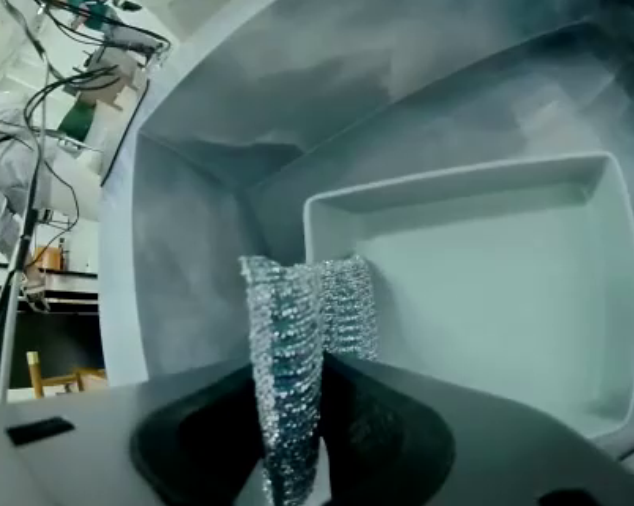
Prompt: Work out how far the scrubber located at <298, 350> is from the camera's viewpoint.
Response: 8.0 centimetres.

Prompt: Quick one: depth of the spot at <374, 188>?
Response: 14.3 centimetres.

Prompt: If I'm looking through this camera, how far away is the spot at <275, 372>?
Response: 7.6 centimetres.

Prompt: How far off is the spot at <456, 78> from whoever took this picture?
Response: 15.4 centimetres.

Prompt: How far does the spot at <306, 40> lie from the point of view of this shot?
Response: 10.6 centimetres.

